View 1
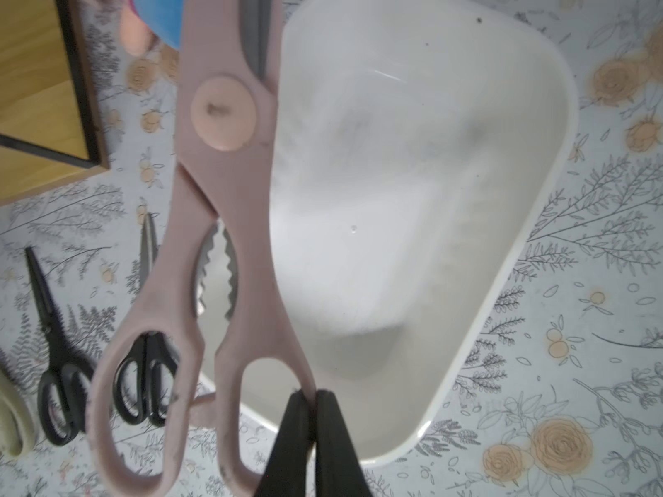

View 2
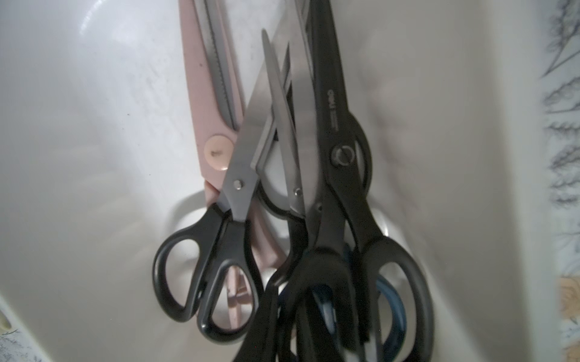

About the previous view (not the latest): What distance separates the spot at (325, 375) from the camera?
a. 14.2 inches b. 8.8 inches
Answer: b. 8.8 inches
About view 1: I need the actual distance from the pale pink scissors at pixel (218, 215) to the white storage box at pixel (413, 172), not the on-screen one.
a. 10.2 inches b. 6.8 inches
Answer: b. 6.8 inches
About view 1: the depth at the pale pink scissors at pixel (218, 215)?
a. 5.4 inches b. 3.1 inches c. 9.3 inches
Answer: b. 3.1 inches
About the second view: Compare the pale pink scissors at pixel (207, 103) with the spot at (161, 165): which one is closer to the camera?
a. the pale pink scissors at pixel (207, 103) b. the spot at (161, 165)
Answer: a. the pale pink scissors at pixel (207, 103)
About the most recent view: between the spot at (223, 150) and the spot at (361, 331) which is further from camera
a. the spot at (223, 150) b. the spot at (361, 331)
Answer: a. the spot at (223, 150)
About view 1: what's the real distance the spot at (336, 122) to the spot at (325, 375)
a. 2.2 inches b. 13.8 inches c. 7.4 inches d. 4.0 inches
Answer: c. 7.4 inches
